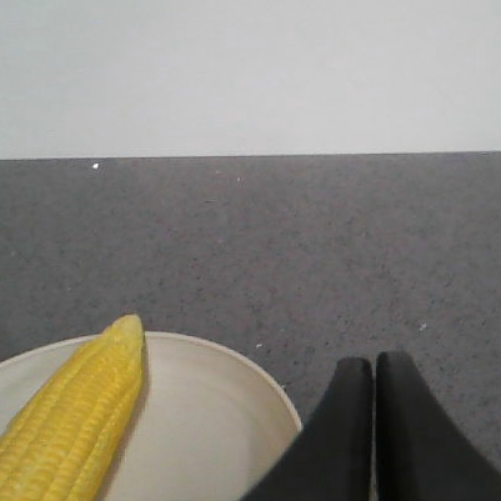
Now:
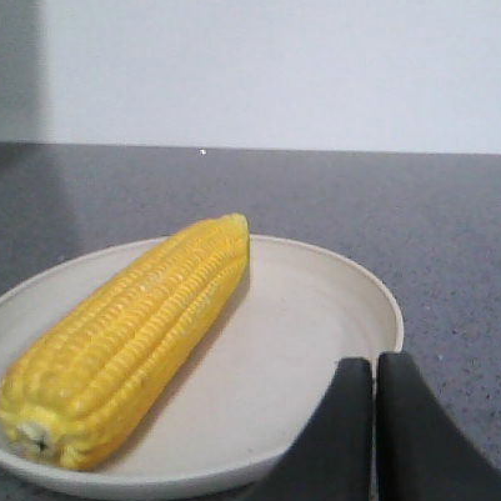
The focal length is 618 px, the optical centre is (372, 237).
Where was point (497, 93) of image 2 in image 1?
[415, 84]
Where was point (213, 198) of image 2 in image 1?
[108, 242]
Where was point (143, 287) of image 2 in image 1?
[18, 486]
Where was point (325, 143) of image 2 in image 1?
[233, 143]
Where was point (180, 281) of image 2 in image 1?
[61, 459]
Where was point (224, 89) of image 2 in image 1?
[112, 92]
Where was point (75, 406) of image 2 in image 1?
out of view
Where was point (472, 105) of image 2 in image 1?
[389, 98]
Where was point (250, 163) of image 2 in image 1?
[150, 180]
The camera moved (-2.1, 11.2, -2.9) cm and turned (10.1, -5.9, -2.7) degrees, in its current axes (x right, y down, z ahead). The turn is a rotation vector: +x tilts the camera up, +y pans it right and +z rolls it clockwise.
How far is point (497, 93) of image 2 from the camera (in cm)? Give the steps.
Match in image 1: (415, 84)
Lens distortion: small
With the camera's turn undone = (415, 84) rotated by (-10.1, 5.9, 2.7) degrees = (482, 198)
Disparity in y = 198 - 93 = 105 px
Pixels from centre = 198 - 237 = -39 px
Depth = (focal length × move down - pixels from centre × move ahead) / disparity = (618 × 11.2 - (-39) × (-2.9)) / 105 = (6921.6 - 113.1) / 105 = 6808.5 / 105 = 64.8 cm
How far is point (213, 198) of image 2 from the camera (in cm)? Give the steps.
Match in image 1: (108, 242)
Lens distortion: small
With the camera's turn undone = (108, 242) rotated by (-10.1, 5.9, 2.7) degrees = (175, 339)
Disparity in y = 339 - 198 = 141 px
Pixels from centre = 339 - 237 = 102 px
Depth = (focal length × move down - pixels from centre × move ahead) / disparity = (618 × 11.2 - 102 × (-2.9)) / 141 = (6921.6 - (-295.8)) / 141 = 7217.4 / 141 = 51.2 cm
